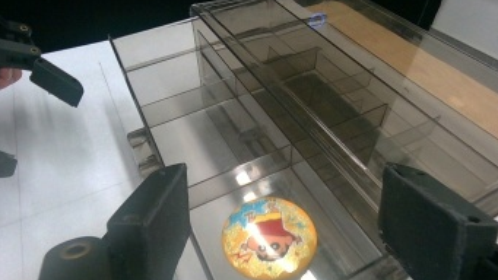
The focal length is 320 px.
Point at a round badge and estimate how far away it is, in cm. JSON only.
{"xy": [269, 229], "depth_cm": 14.6}
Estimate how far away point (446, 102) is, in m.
0.205
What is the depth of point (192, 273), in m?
0.212
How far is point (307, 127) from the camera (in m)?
0.149
